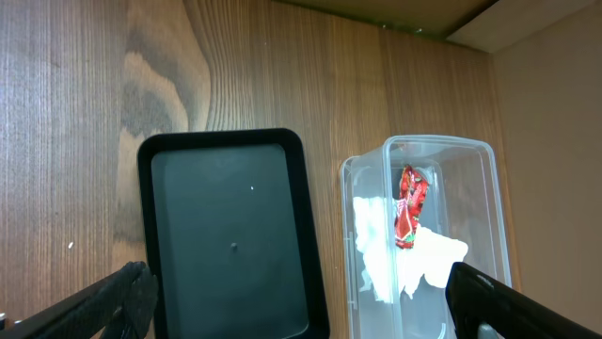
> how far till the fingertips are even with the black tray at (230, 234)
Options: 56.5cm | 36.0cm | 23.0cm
23.0cm
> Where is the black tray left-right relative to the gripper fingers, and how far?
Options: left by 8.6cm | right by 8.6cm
left by 8.6cm
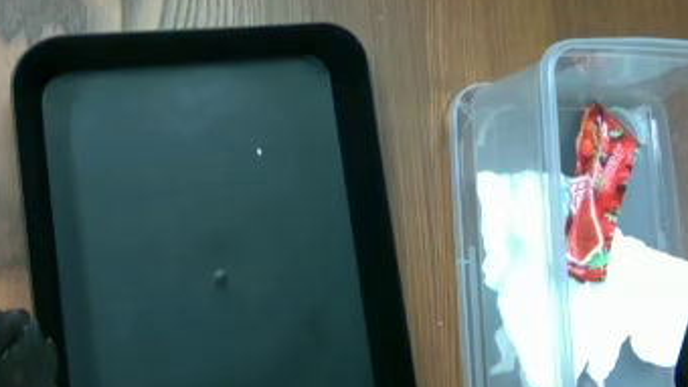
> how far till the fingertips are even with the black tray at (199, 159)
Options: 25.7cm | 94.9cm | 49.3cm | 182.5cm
25.7cm
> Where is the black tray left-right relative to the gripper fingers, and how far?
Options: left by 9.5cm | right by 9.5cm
left by 9.5cm
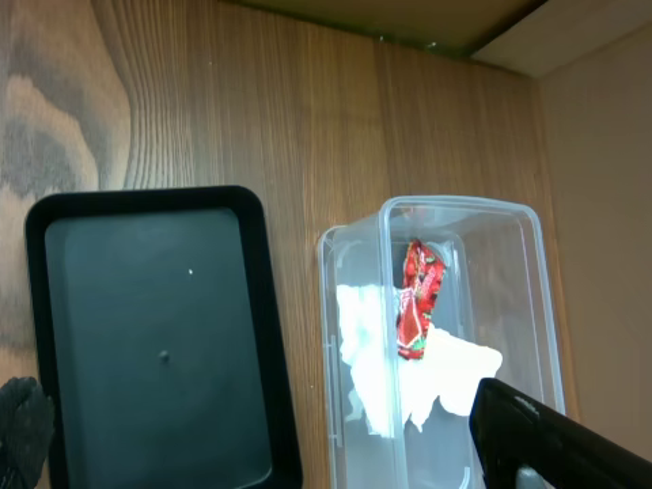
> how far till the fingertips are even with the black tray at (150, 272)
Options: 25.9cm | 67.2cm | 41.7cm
25.9cm
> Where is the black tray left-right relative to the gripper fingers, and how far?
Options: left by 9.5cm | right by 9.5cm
left by 9.5cm
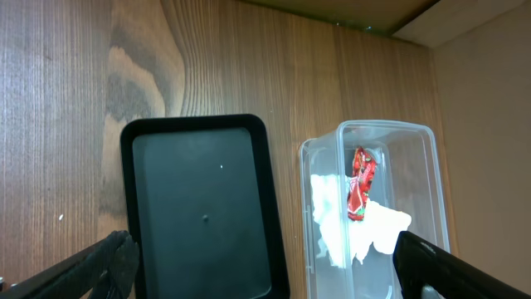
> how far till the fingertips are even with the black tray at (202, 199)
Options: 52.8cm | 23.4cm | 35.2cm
23.4cm
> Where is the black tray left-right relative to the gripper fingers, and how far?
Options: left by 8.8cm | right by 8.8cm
left by 8.8cm
